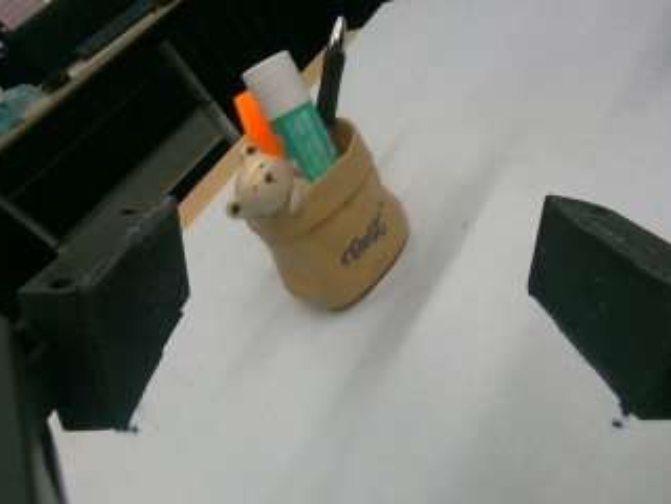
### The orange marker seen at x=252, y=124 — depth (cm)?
24.4 cm

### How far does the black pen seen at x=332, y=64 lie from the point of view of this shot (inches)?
9.3 in

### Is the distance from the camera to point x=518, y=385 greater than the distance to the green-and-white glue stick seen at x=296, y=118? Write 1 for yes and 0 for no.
0

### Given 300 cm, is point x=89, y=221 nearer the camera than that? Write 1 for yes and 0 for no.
1

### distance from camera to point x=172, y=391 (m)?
0.287 m

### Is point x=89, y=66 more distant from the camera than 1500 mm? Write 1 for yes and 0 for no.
0

